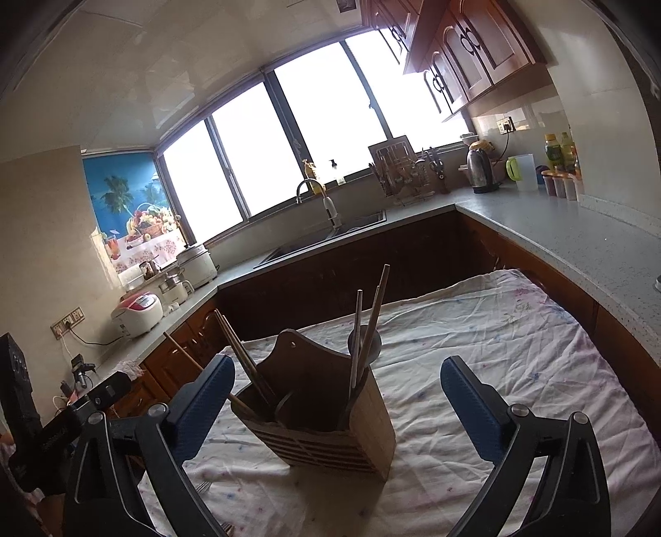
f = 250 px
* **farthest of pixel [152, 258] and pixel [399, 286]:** pixel [152, 258]
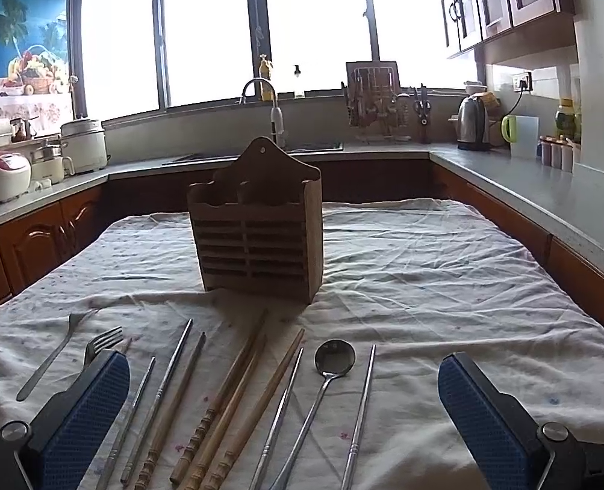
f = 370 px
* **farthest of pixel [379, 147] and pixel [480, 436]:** pixel [379, 147]
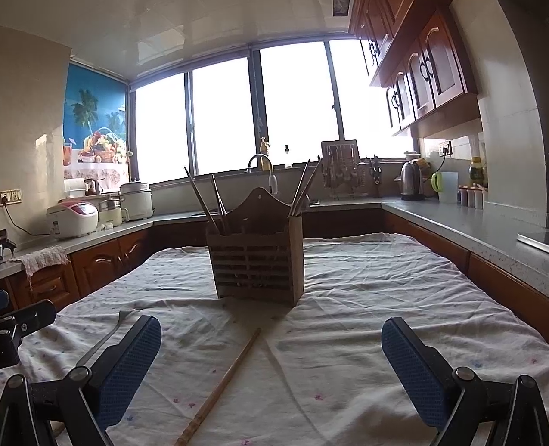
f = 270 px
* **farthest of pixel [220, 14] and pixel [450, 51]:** pixel [220, 14]
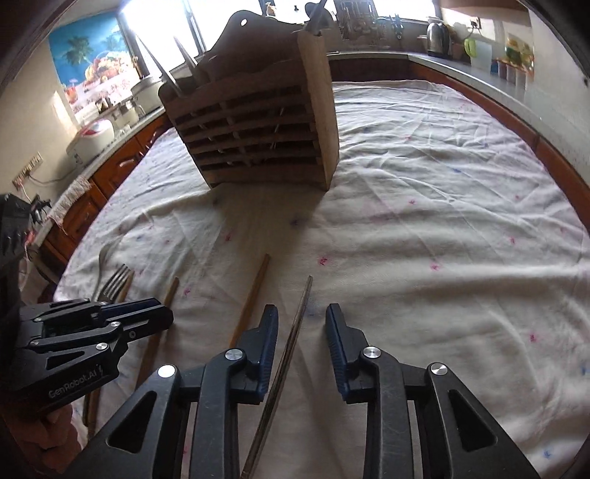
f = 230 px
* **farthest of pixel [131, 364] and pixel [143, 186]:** pixel [143, 186]
